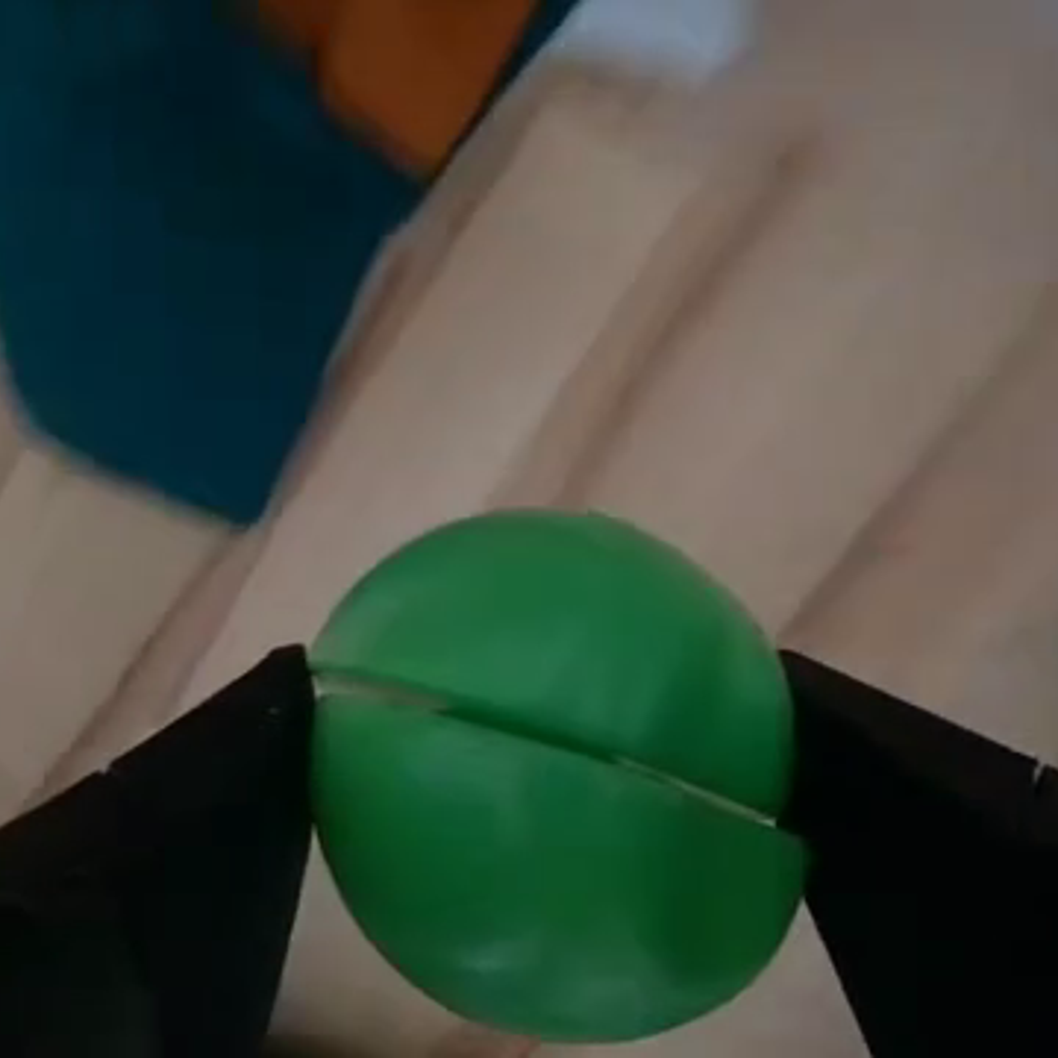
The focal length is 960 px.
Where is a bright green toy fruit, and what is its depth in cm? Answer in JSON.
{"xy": [553, 715], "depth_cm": 8.1}
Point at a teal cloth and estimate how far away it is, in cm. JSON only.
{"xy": [189, 210], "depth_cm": 21.7}
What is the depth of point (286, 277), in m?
0.23
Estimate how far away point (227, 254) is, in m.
0.22
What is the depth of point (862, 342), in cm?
24.8
